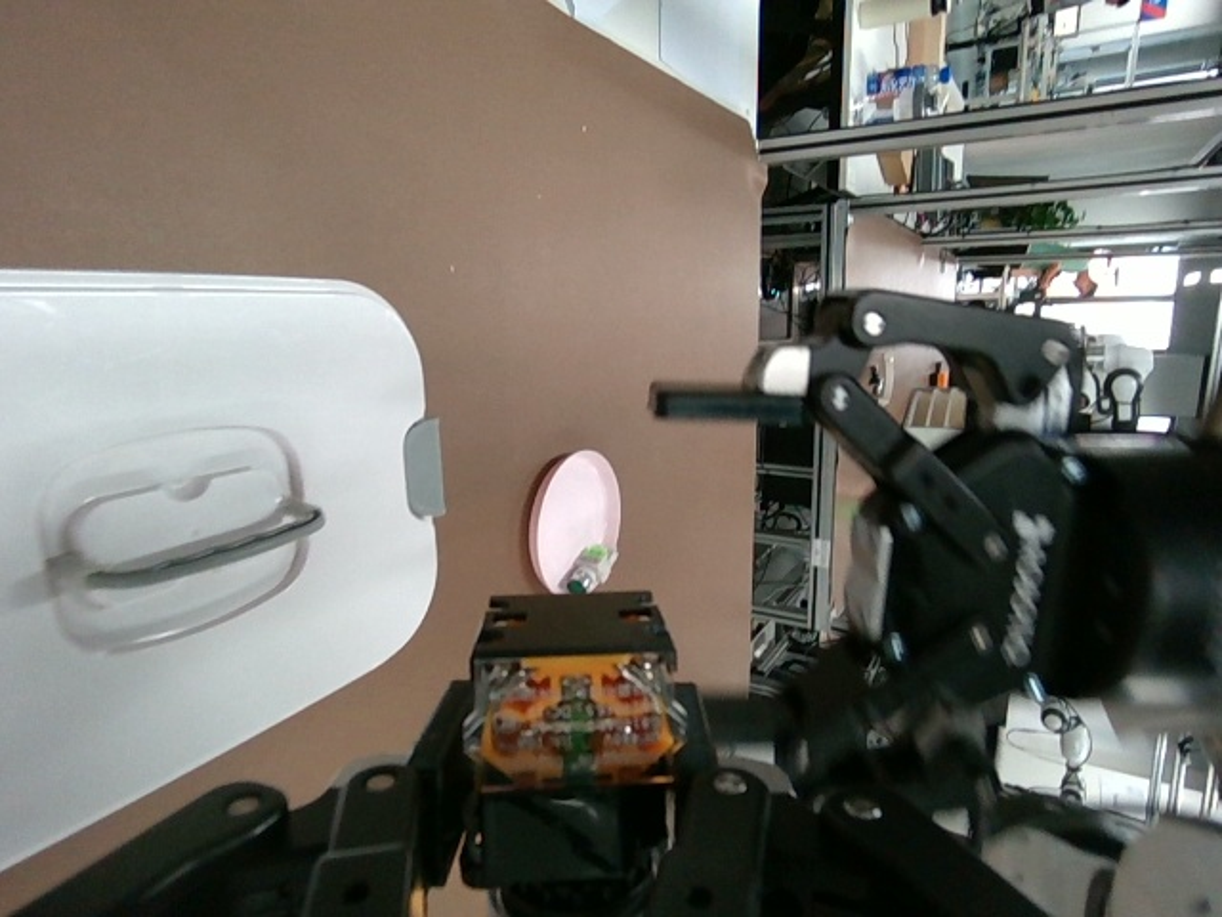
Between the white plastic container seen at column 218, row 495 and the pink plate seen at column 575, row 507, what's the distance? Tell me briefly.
About 56.5 cm.
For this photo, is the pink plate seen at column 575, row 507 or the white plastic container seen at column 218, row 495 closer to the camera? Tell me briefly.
The white plastic container.
